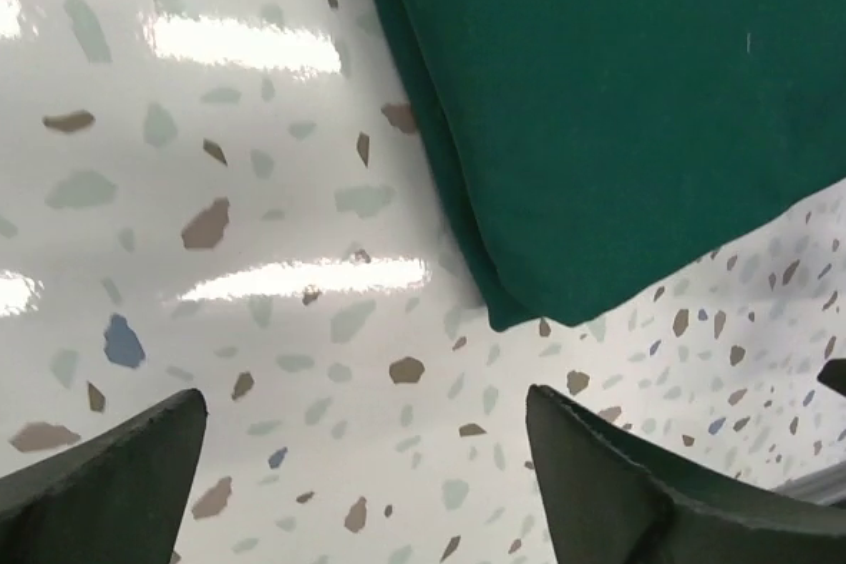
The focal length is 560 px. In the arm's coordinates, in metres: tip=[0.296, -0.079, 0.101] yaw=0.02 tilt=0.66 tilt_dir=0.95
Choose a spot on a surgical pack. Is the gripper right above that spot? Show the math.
Surgical pack: pixel (617, 112)
Spot straight below the gripper: (279, 297)
Error right in the image: about 0.139 m
Error up in the image: about 0.072 m
Image right, in the arm's axes = (cos(yaw), sin(yaw)) = (cos(0.02), sin(0.02)) = (1.000, 0.020)
Image up, in the arm's axes = (-sin(yaw), cos(yaw)) = (-0.020, 1.000)
Move = error right * image right + error up * image up = 0.139 * (1.000, 0.020) + 0.072 * (-0.020, 1.000) = (0.138, 0.075) m
Target = tip + move = (0.296, -0.079) + (0.138, 0.075) = (0.434, -0.004) m
Length of the move = sqrt(0.138^2 + 0.075^2) = 0.157 m
Lined up (within 0.02 m)? 0.157 >= 0.02, so no
